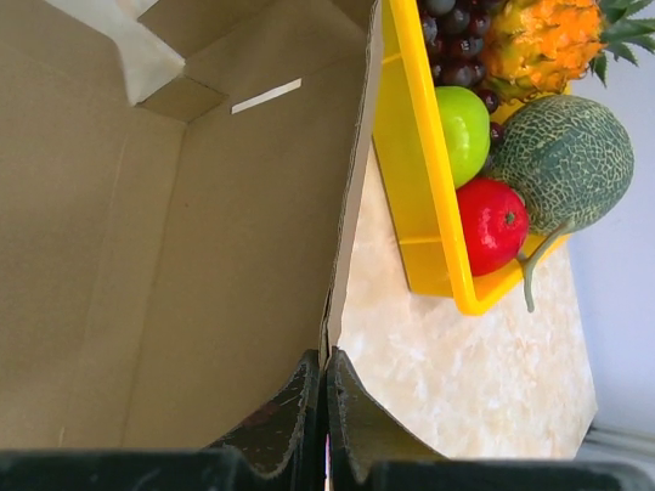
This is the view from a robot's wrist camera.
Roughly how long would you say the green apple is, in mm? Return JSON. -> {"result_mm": 62}
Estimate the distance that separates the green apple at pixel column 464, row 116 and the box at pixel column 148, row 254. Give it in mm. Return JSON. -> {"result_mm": 224}
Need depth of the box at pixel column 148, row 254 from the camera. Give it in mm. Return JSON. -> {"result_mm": 235}
